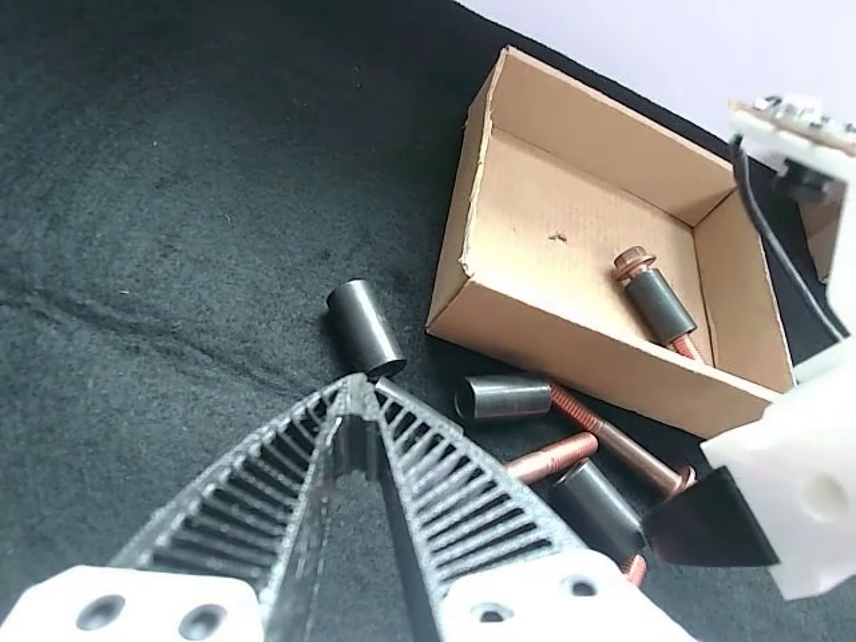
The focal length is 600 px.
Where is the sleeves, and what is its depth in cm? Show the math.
Position in the image: (365, 328)
Edge pixels: (342, 285), (384, 376)
Apparent size = √((384 − 342)² + (376 − 285)²) = 100 px
Actual size ≈ 3.4 cm
Depth = focal length × actual size ÷ apparent size = 600 × 3.4 ÷ 100 = 20.4 cm
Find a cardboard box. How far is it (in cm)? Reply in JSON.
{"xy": [575, 241], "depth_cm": 29.4}
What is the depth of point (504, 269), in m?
0.262
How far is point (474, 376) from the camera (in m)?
0.208
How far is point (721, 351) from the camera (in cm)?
28.6
